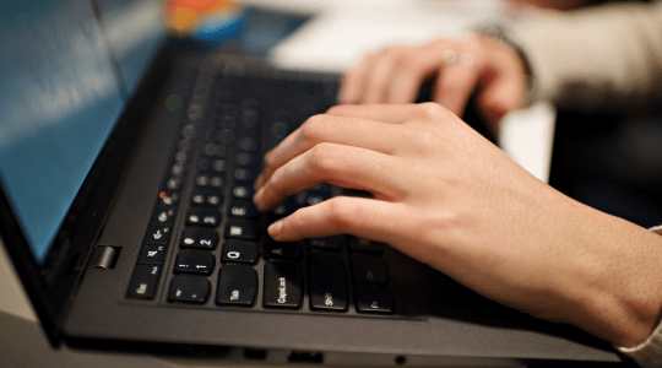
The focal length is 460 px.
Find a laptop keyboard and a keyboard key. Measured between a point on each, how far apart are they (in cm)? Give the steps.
Laptop keyboard: pixel (229, 222), depth: about 23.8 cm
Keyboard key: pixel (326, 281), depth: about 21.8 cm
Offset in the image plane: about 5.7 cm
Depth offset = 23.8 - 21.8 = 2.0 cm
Straight-line distance = sqrt(offset in the image plane^2 + depth offset^2) = sqrt(5.7^2 + 2.0^2) = 6.0 cm
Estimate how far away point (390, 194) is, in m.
0.220
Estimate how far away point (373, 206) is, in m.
0.210
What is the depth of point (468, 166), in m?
0.227
